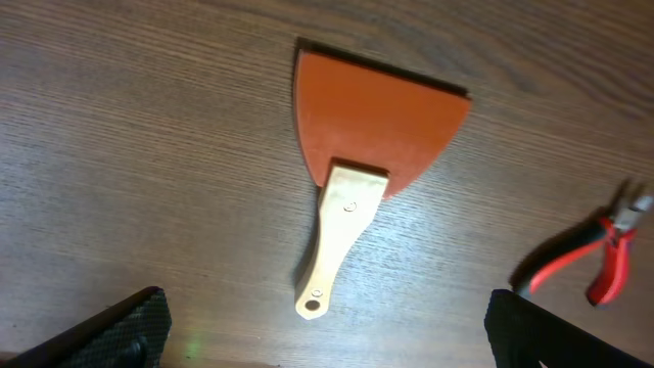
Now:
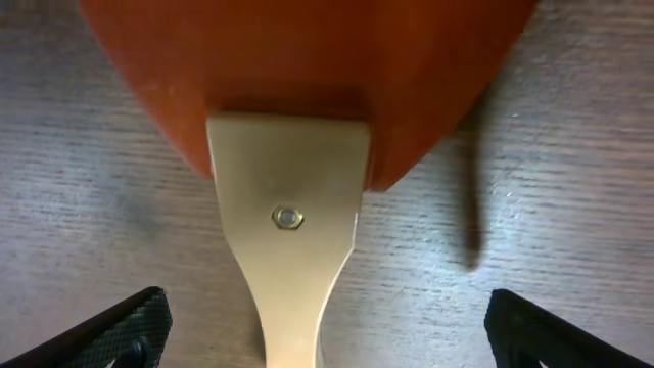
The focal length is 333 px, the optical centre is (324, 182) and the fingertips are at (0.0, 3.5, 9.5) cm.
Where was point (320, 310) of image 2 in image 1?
[345, 253]
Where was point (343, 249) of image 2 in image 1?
[365, 222]
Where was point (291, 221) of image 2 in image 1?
[350, 207]
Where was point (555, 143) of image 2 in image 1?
[447, 190]
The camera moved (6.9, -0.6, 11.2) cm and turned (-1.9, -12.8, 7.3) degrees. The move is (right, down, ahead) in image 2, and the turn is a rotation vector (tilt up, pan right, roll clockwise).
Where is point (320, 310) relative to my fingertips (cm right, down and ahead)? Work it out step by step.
Same point in image 1: (345, 253)
Lens distortion: small
Without the rotation = (345, 253) rotated by (1.9, 12.8, -7.3) degrees = (430, 236)
Shift in x = 430 - 320 = 110 px
Pixels from centre = 430 - 324 = 106 px
Depth = (focal length × move right - pixels from centre × move ahead) / shift = (333 × 6.9 - 106 × 11.2) / 110 = (2297.7 - 1187.2) / 110 = 1110.5 / 110 = 10.1 cm
Right of the camera = (x - centre x) × depth / focal length = (320 - 324) × 10.1 / 333 = -0.1 cm
Down from the camera = (y - centre y) × depth / focal length = (310 - 182) × 10.1 / 333 = 3.9 cm
Offset = (right, down, depth) - fingertips = (-0.1, 3.9, 10.1) - (0.0, 3.5, 9.5) = (-0.1, 0.4, 0.6) cm
Between the fingers? yes
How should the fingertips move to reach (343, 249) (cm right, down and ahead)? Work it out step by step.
Same point in image 1: (365, 222)
Lens distortion: small
Without the rotation = (365, 222) rotated by (1.9, 12.8, -7.3) degrees = (448, 202)
Shift in x = 448 - 343 = 105 px
Pixels from centre = 448 - 324 = 124 px
Depth = (focal length × move right - pixels from centre × move ahead) / shift = (333 × 6.9 - 124 × 11.2) / 105 = (2297.7 - 1388.8) / 105 = 908.9 / 105 = 8.7 cm
Right of the camera = (x - centre x) × depth / focal length = (343 - 324) × 8.7 / 333 = 0.5 cm
Down from the camera = (y - centre y) × depth / focal length = (249 - 182) × 8.7 / 333 = 1.8 cm
Offset = (right, down, depth) - fingertips = (0.5, 1.8, 8.7) - (0.0, 3.5, 9.5) = (0.5, -1.7, -0.8) cm
Between the fingers? no
